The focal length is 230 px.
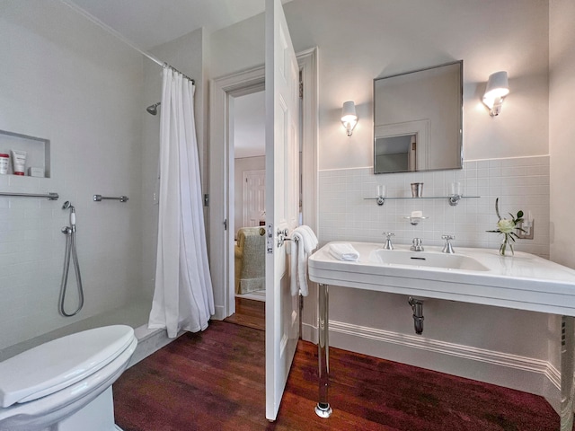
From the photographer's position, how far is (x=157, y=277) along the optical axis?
5.75 feet

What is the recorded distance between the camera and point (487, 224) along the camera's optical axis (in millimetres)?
1300

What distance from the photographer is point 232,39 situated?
201 centimetres

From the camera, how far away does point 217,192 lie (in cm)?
207

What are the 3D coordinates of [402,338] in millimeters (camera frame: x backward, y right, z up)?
(-1468, 752, -799)

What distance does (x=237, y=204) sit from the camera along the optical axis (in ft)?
20.1

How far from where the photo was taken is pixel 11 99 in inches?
60.4

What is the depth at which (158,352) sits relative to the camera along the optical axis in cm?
159

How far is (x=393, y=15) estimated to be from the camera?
1.47 metres

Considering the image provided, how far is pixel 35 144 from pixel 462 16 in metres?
3.01

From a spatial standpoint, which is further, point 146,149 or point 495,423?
point 146,149

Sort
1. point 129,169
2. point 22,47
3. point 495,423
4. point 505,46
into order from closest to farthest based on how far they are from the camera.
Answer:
point 495,423, point 505,46, point 22,47, point 129,169

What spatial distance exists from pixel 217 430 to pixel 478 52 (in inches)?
94.4

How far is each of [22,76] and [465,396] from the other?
3.43 metres

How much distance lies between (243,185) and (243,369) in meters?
5.12

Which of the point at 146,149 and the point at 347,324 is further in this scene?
the point at 146,149

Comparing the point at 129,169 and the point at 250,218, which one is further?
the point at 250,218

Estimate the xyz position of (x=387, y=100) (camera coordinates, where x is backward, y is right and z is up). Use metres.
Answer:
(-1.51, 0.67, 0.77)

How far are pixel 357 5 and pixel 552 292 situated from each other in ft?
6.31

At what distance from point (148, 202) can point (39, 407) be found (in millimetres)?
1928

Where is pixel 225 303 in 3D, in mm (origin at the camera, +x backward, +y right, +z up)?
(-2061, -563, -810)

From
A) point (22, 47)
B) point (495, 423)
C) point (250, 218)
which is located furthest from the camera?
point (250, 218)

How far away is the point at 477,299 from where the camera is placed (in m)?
0.85
